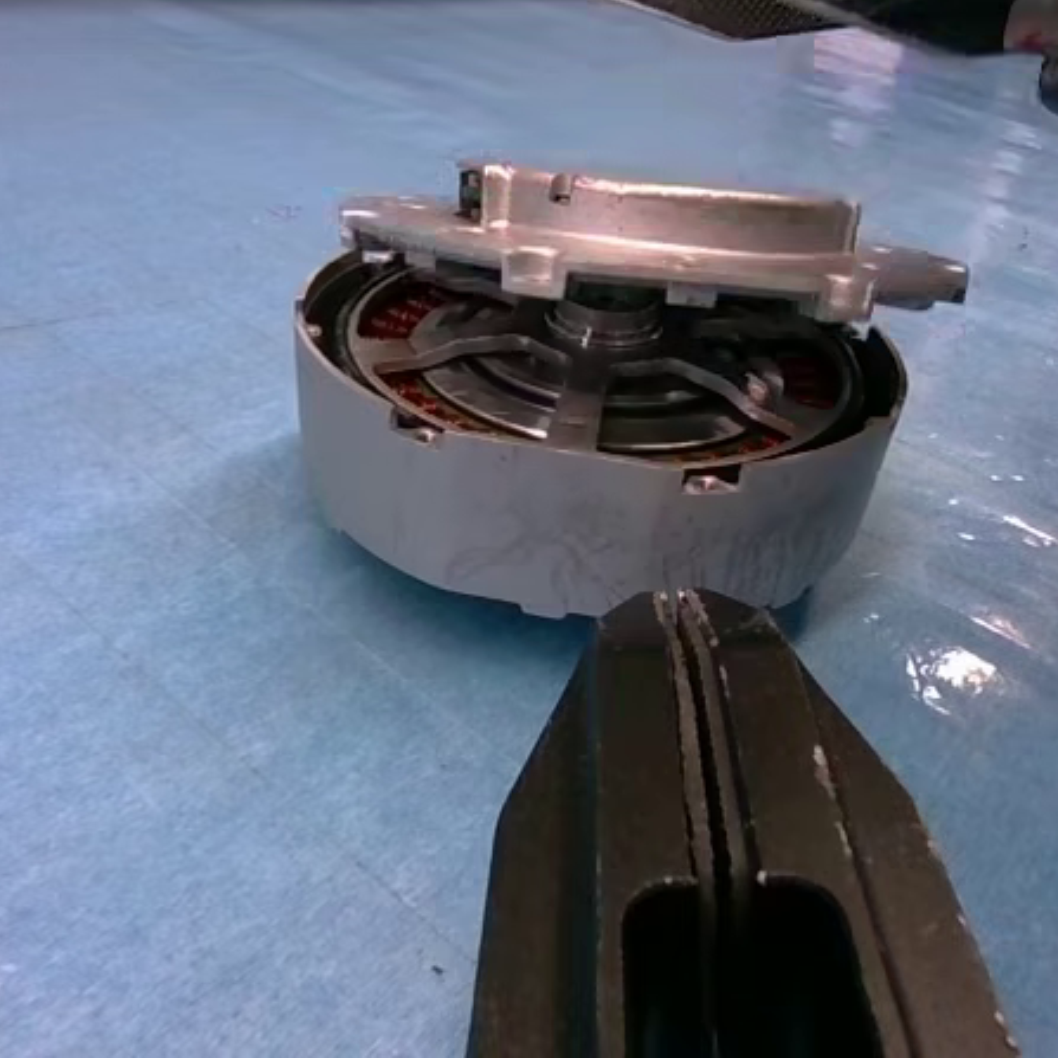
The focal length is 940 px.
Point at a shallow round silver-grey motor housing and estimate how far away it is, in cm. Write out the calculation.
Location: (583, 394)
Endpoints: (300, 365), (891, 428)
Size in the image = sqrt((891 - 300)^2 + (428 - 365)^2) = 594 px
Real size: about 8.5 cm
Depth = focal length * real size / size in the image = 940 * 8.5 / 594 = 13.5 cm
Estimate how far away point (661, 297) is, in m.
0.14
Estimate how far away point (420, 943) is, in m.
0.10
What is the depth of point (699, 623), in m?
0.09
